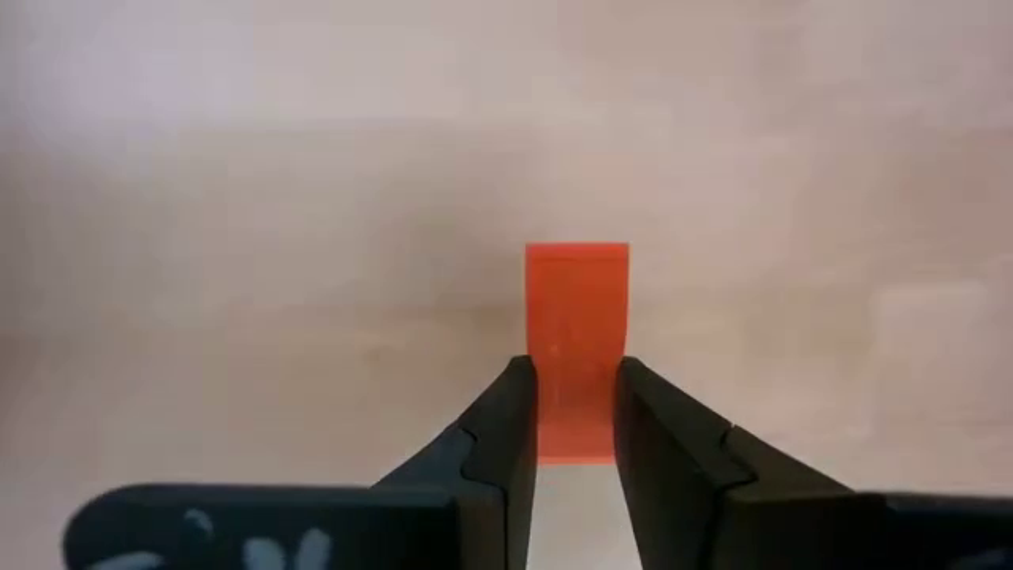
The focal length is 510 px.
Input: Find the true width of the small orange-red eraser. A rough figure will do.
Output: 2 centimeters
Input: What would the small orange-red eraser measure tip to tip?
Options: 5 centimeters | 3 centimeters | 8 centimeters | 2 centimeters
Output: 5 centimeters
